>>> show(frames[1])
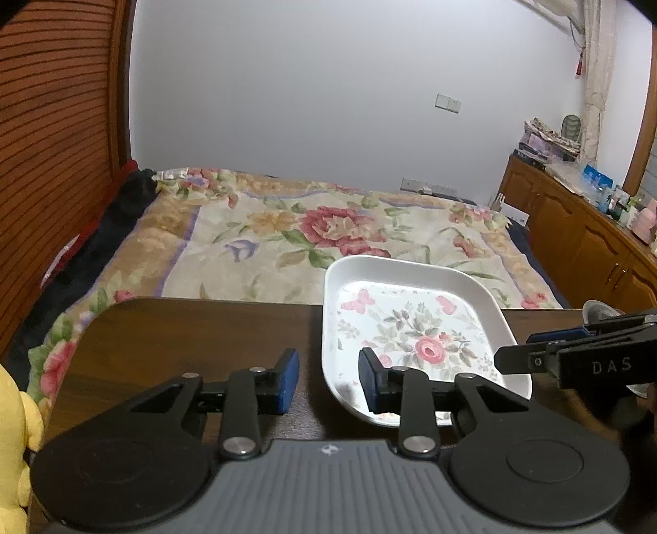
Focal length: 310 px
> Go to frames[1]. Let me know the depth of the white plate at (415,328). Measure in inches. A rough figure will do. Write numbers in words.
Nine inches.
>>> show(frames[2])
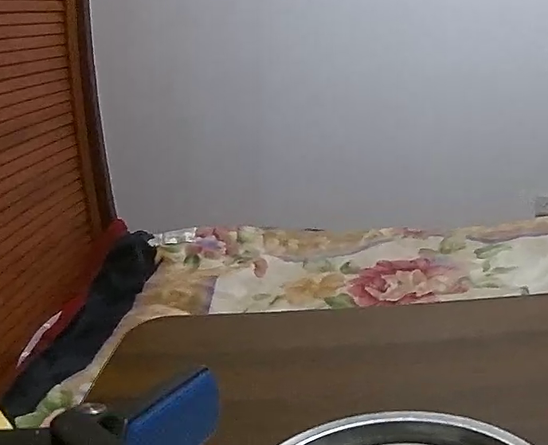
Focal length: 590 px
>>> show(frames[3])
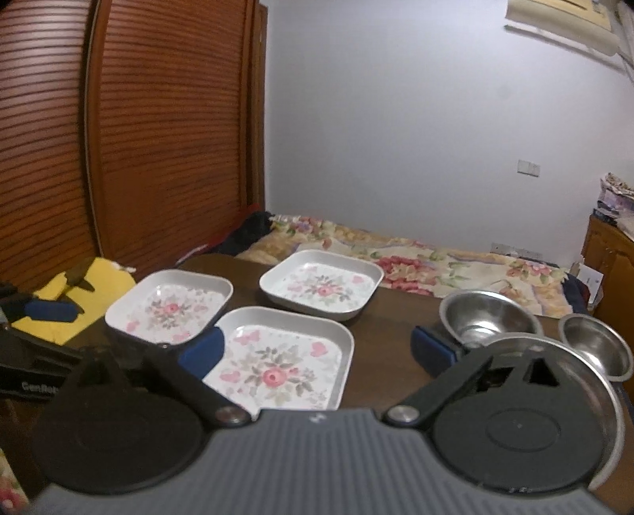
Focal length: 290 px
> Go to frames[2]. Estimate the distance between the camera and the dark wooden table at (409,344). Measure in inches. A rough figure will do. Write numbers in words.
Twenty-one inches.
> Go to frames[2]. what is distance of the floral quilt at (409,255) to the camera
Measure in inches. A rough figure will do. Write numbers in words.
Fifty-five inches.
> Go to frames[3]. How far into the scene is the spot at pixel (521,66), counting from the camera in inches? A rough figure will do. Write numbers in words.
Forty-nine inches.
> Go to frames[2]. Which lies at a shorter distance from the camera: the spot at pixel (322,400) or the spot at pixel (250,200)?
The spot at pixel (322,400).
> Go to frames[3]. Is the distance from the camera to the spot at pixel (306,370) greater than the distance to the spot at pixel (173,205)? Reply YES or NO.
NO.
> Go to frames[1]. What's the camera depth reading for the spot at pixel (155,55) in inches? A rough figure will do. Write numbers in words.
Forty-five inches.
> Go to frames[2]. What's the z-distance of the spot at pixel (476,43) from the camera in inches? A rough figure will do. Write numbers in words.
Seventy-nine inches.
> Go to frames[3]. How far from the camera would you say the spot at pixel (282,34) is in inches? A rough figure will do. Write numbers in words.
Sixty-eight inches.
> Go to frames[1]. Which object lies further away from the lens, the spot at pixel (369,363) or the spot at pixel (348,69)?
The spot at pixel (348,69).
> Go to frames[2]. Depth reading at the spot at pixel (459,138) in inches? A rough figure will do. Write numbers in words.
Eighty-three inches.
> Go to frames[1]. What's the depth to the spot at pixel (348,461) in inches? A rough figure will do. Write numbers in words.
Two inches.
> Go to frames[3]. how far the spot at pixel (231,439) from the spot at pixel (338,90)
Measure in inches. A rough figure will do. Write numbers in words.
Eighty-three inches.
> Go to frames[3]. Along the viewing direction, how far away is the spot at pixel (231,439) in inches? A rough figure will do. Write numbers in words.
Two inches.
